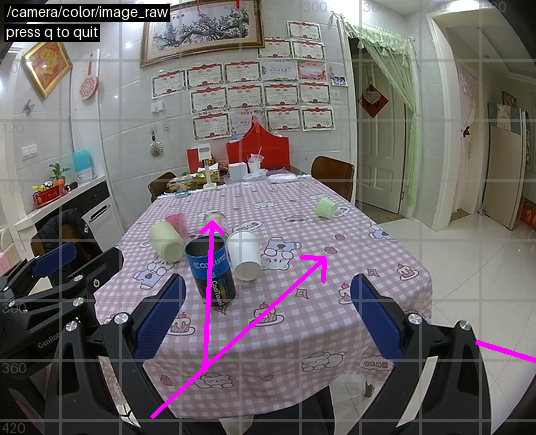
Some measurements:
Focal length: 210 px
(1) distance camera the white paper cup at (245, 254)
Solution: 15.1 in
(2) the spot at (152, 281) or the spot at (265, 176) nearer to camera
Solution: the spot at (152, 281)
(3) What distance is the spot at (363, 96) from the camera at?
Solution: 79.6 in
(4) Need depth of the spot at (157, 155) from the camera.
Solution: 54.4 in
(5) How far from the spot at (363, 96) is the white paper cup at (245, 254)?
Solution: 101.4 in
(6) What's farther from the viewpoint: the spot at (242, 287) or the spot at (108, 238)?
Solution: the spot at (108, 238)
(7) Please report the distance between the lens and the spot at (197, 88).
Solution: 48.9 in
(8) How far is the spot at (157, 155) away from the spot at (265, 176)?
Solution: 36.5 in
